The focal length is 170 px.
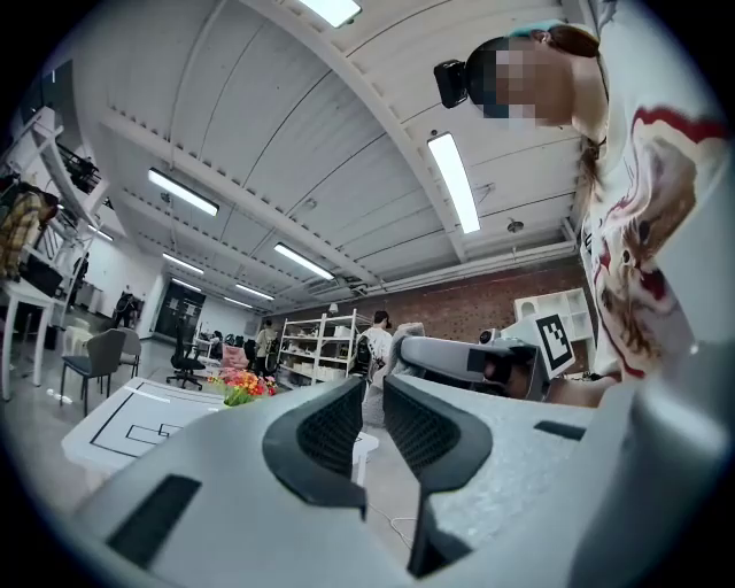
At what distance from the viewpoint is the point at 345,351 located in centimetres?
343.5

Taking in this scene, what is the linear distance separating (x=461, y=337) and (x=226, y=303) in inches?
279.68

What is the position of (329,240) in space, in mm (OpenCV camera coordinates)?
(-727, -914, 2995)

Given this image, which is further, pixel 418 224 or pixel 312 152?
pixel 418 224

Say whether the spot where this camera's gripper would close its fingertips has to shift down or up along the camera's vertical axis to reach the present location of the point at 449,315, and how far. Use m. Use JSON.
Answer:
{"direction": "down", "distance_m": 0.369}

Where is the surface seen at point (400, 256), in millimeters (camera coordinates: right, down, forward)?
(579, -664, 3232)

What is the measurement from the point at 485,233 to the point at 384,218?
1595mm

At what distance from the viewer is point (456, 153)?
3.655ft

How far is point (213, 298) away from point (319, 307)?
388.5 centimetres

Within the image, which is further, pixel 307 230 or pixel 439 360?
pixel 307 230

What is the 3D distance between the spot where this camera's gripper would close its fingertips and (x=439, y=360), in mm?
60

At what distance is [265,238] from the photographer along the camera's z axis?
2.998m

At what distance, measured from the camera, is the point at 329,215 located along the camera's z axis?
2.420 meters

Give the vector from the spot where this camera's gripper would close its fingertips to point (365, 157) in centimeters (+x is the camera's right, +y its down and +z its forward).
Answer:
(-5.0, -148.2, 147.6)

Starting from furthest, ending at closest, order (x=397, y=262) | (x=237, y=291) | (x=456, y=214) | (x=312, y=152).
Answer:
1. (x=237, y=291)
2. (x=397, y=262)
3. (x=456, y=214)
4. (x=312, y=152)

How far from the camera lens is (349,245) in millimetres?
3069

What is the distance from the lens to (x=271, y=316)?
6350mm

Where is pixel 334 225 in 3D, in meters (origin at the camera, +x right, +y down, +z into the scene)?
(-0.554, -1.048, 2.629)

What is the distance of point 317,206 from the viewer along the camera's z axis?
227.2 cm

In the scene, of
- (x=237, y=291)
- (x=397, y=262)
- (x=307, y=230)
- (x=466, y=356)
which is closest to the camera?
(x=466, y=356)

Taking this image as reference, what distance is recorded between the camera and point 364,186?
6.337ft

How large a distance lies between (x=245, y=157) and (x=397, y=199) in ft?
6.501

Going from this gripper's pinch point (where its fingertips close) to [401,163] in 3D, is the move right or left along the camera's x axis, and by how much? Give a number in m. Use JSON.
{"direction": "right", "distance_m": 0.333}

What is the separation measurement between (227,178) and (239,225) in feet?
3.681

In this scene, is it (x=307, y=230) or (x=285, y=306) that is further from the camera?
(x=285, y=306)

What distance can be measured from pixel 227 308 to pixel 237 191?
5.073 metres

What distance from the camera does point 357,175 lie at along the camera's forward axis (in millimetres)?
1791
